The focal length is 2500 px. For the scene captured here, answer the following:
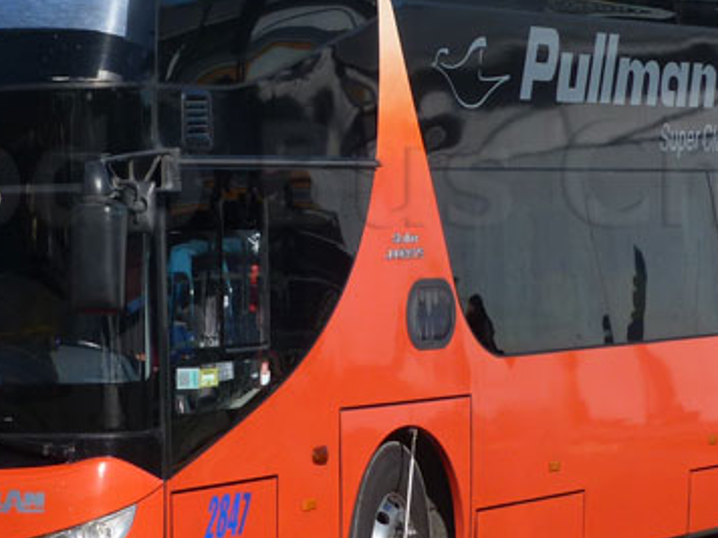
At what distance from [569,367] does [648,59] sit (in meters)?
1.96

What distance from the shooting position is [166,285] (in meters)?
10.1

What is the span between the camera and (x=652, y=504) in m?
13.9

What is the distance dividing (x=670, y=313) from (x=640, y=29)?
1.61 metres

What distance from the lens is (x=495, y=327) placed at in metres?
12.5

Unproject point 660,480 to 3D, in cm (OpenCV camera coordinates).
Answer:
(167, 117, 1394)

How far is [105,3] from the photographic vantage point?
32.8ft

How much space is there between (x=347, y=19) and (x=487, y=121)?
4.44 feet

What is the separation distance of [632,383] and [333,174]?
312 centimetres

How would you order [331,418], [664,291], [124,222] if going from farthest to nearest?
[664,291] → [331,418] → [124,222]

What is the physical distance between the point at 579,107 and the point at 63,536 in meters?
4.55

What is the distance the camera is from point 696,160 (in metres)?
14.4

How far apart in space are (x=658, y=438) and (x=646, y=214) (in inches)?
48.8

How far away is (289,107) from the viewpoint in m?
11.0

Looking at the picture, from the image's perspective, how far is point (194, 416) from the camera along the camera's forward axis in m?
10.3

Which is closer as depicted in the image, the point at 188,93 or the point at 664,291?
the point at 188,93

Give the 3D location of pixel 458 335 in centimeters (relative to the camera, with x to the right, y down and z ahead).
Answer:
(48, 32, 1216)

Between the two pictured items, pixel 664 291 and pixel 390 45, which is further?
pixel 664 291

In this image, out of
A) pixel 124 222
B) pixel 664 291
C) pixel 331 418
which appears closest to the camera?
pixel 124 222

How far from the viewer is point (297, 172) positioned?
10981mm

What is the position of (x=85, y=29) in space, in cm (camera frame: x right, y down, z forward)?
(-110, -96, 995)

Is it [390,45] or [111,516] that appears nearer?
[111,516]

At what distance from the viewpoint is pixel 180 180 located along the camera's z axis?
393 inches
